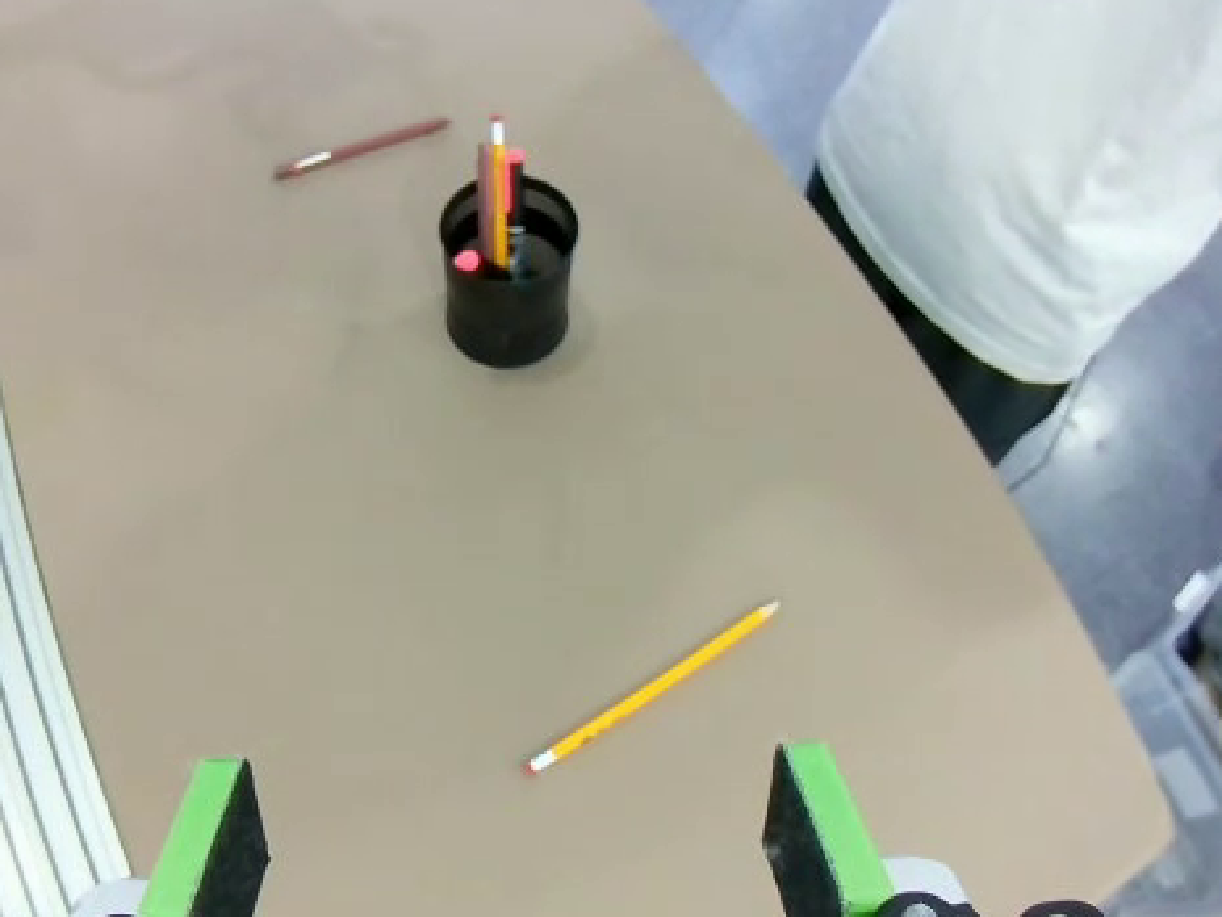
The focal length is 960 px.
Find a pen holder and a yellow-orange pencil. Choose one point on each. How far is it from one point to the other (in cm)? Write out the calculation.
Pen holder: pixel (508, 321), depth ≈ 57.4 cm
Yellow-orange pencil: pixel (747, 624), depth ≈ 55.1 cm
Difference in the image plane ≈ 22.9 cm
Depth difference = 57.4 - 55.1 = 2.3 cm
Total distance = √(difference in the image plane² + depth difference²) = √(22.9² + 2.3²) = 23.0 cm
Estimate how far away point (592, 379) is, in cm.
61.9
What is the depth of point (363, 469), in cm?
59.5
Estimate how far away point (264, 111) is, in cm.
71.4
